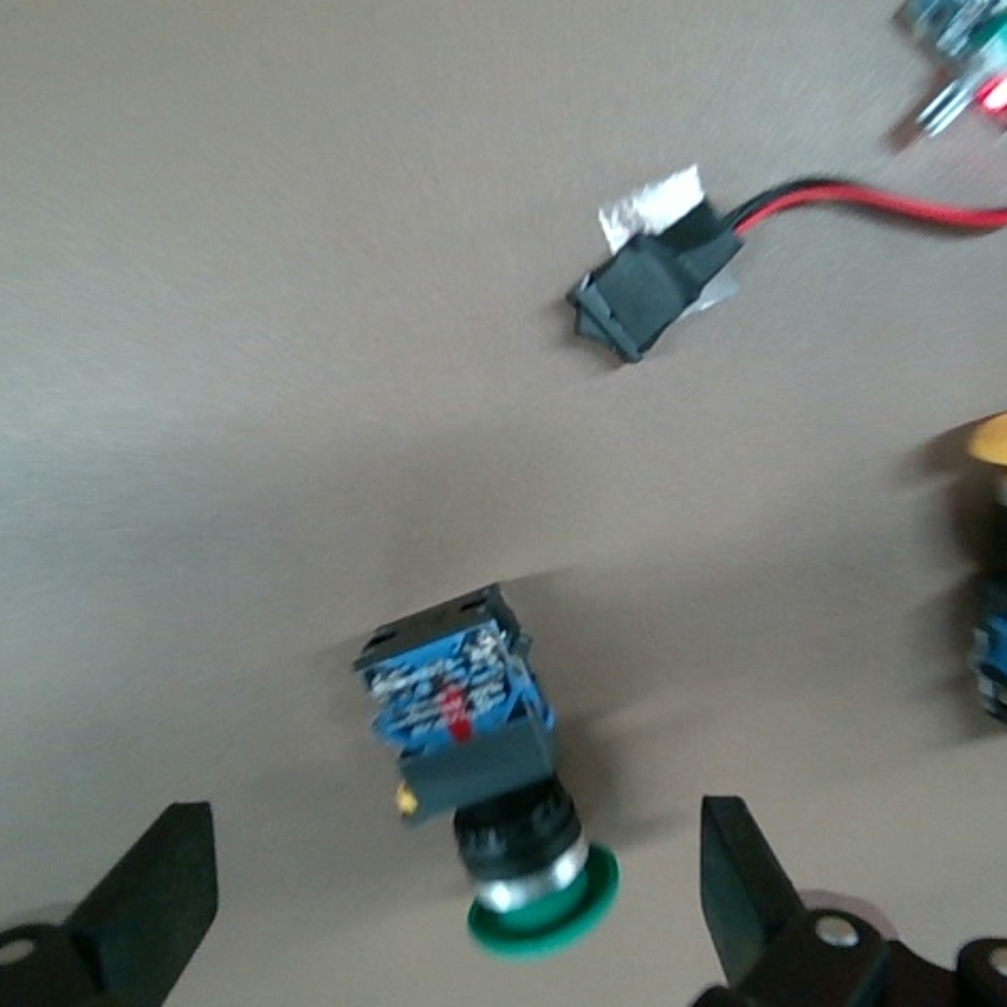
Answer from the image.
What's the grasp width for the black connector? About 1.9 cm.
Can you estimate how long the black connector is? Maybe 3.8 cm.
